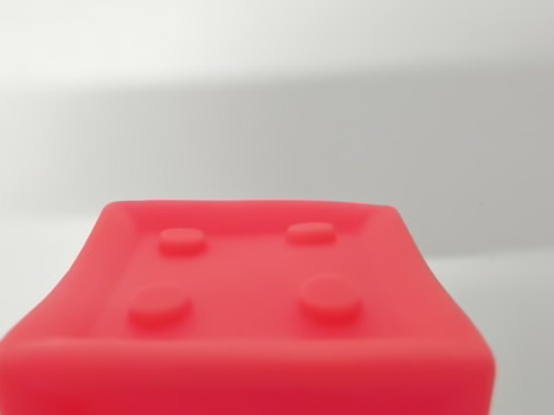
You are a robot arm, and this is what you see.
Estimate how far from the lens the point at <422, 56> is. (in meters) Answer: I'd say 0.184 m.
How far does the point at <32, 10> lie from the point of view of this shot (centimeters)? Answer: Approximately 17.8 cm.
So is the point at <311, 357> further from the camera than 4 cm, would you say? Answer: Yes.
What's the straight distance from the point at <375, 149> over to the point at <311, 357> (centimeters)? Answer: Roughly 13.4 cm in a straight line.
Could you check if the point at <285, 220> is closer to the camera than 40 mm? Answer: No.
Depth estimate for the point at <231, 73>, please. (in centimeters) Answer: Roughly 18.5 cm.
